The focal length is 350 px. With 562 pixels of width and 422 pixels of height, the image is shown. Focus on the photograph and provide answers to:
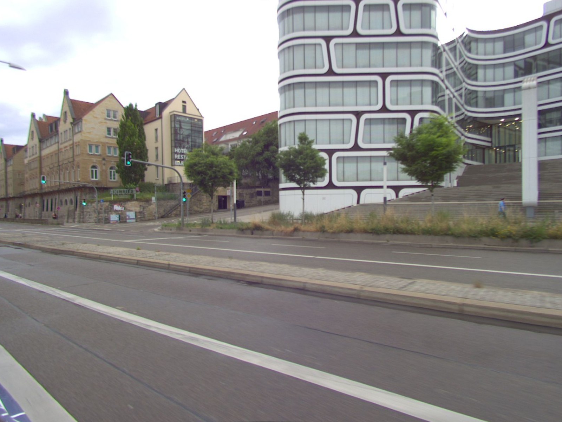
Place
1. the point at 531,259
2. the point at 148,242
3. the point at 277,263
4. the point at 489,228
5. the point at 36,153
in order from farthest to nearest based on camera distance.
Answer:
the point at 36,153
the point at 148,242
the point at 489,228
the point at 531,259
the point at 277,263

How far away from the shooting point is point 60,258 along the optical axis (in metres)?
12.4

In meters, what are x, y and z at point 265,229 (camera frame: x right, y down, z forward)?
(-1.05, 1.18, 22.79)

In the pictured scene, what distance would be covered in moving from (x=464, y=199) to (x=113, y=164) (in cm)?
5086

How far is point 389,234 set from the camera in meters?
18.0

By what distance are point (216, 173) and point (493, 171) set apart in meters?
35.6

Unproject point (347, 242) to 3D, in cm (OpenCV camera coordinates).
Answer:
(353, 161, 1871)

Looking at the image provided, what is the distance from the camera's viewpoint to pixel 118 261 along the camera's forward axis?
10.9 m

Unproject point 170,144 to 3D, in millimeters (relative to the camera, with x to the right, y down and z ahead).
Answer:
(-18132, -10649, 56636)

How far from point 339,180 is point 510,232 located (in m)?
19.8

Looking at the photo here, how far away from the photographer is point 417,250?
555 inches

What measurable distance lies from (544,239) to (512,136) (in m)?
53.1

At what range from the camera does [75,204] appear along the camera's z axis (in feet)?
179

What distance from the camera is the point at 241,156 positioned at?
63.4m

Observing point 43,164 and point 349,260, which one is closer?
point 349,260

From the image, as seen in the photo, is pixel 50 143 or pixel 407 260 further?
pixel 50 143

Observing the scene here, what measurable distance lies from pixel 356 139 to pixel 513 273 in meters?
26.8

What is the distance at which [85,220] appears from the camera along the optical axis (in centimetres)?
5194

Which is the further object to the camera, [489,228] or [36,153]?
[36,153]

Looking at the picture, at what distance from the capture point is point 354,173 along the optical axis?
34.1 m

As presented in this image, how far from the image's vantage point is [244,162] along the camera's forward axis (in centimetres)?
6066

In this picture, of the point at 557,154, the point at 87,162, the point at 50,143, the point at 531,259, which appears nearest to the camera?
the point at 531,259

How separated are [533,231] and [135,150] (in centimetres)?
4851
